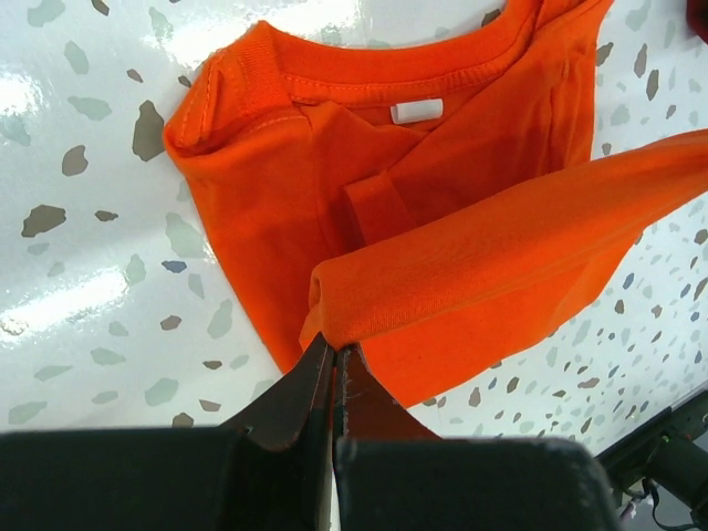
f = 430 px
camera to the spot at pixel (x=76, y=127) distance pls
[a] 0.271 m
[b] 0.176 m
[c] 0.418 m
[b] 0.176 m
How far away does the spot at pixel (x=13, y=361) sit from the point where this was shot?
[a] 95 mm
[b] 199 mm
[b] 199 mm
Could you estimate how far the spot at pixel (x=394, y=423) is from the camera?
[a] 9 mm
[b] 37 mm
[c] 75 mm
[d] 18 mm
[c] 75 mm
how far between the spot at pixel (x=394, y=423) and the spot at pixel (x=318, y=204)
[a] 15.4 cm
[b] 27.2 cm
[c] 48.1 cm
[a] 15.4 cm
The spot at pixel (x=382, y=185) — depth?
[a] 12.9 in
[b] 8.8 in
[b] 8.8 in
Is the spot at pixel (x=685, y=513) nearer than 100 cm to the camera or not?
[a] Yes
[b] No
[a] Yes
